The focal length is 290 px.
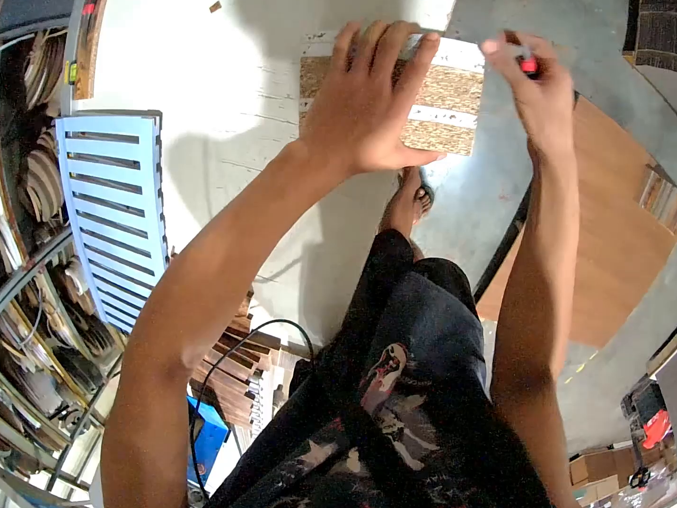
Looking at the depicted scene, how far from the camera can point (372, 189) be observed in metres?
0.380

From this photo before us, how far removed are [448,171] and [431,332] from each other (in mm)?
884

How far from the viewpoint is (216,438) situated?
2.352 ft

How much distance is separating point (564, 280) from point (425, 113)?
0.700 ft

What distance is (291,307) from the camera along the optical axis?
0.519 m

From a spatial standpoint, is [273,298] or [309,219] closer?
[309,219]

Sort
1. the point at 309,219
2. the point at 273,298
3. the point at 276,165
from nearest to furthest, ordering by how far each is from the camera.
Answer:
1. the point at 276,165
2. the point at 309,219
3. the point at 273,298

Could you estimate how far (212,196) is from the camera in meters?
0.426

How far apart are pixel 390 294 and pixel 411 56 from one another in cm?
38.8

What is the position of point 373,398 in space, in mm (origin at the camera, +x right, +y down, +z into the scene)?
(40, 169, 312)

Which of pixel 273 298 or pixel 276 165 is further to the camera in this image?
pixel 273 298

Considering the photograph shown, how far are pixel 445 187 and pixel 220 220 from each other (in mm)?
1102

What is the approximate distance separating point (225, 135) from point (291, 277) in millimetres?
256

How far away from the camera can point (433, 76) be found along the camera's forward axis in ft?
0.774

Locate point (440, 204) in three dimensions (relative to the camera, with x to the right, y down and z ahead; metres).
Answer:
(0.431, -0.211, 1.180)

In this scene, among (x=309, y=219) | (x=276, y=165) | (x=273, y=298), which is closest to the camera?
(x=276, y=165)

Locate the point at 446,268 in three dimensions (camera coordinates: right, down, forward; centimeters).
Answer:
(27.2, 3.4, 70.4)

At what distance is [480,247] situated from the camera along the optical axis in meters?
1.227

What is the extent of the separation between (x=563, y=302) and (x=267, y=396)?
0.635 meters

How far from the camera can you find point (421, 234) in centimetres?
123.9

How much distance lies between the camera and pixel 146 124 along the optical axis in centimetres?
33.6

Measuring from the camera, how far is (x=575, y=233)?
0.207 meters
